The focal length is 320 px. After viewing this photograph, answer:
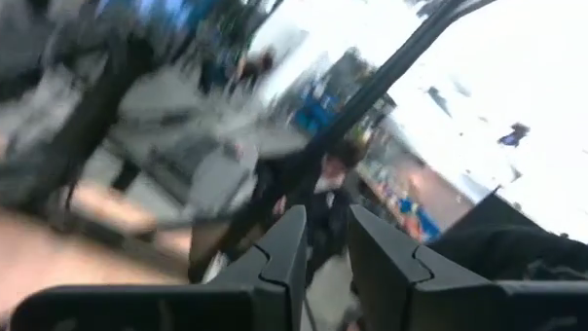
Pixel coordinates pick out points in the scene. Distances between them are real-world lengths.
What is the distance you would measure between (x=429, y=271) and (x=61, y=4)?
1175 mm

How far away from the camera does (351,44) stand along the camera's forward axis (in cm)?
483.5

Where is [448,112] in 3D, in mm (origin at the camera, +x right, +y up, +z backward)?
(2228, 767, -4496)

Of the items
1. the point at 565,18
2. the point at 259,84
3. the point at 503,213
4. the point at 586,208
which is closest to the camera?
the point at 503,213

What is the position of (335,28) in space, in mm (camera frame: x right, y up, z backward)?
(641, 2120, -4867)

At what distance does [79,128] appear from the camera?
1.764ft

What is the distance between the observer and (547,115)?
3428 mm

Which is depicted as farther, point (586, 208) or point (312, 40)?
point (312, 40)

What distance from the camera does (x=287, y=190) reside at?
2.270 ft

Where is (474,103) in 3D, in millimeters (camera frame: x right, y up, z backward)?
(2475, 848, -4254)

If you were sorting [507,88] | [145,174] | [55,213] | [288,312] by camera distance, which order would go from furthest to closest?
1. [507,88]
2. [145,174]
3. [55,213]
4. [288,312]

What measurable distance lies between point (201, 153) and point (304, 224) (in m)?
1.09

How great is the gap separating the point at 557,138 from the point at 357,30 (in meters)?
2.97

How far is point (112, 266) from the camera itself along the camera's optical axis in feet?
2.09

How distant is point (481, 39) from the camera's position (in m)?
3.74

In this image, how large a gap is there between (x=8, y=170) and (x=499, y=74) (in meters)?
4.51

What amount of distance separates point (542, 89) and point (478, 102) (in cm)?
96.8

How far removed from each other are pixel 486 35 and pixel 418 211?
2266 millimetres

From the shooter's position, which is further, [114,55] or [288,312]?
[114,55]

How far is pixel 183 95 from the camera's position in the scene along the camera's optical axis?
4.162 ft

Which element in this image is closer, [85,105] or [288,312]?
[288,312]

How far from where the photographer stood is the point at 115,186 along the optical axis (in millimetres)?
813

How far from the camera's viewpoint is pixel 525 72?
3.42 meters
